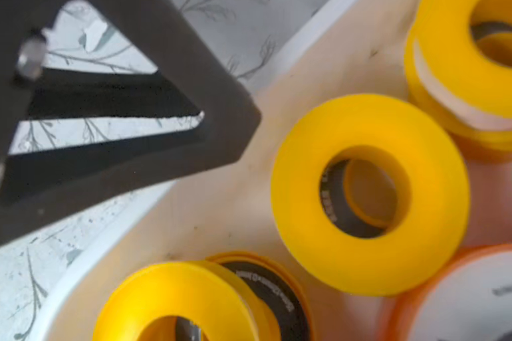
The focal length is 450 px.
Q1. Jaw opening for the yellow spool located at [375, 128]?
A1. 5.7 cm.

